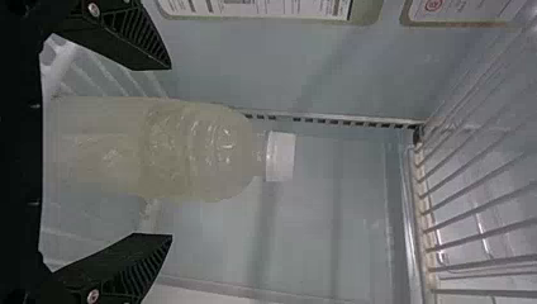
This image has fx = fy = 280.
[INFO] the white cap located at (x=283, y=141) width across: 0.016 m
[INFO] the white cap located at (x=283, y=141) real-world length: 0.028 m
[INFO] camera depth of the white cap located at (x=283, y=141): 0.160 m
